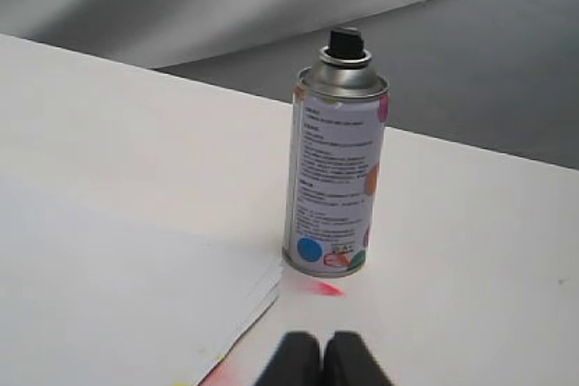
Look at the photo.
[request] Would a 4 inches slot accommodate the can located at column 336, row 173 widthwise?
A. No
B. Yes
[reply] B
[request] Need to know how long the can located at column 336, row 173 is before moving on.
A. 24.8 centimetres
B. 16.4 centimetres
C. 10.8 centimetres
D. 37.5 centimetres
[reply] B
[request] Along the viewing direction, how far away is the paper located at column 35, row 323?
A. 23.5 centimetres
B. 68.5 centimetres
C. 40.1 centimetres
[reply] C
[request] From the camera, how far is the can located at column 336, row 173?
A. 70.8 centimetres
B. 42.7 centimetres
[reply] B
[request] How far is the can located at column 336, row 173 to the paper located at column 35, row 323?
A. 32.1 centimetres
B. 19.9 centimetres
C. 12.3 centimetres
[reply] B
